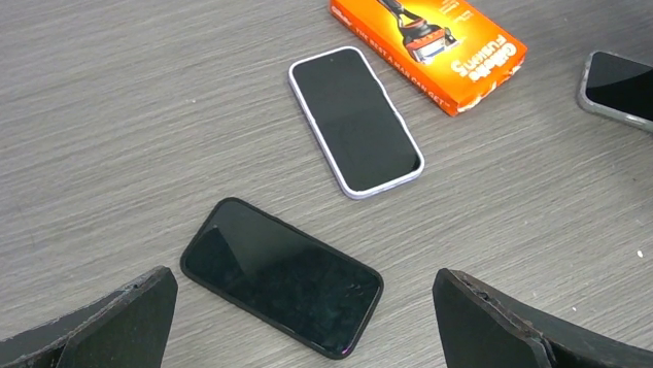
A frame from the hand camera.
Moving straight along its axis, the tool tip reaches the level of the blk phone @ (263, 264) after 4.6 inches.
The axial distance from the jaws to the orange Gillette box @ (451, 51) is 12.3 inches.
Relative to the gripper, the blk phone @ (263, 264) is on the left.
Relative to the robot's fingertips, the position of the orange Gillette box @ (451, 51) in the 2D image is higher.
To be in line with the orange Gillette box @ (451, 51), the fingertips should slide 5.1 inches to the right.
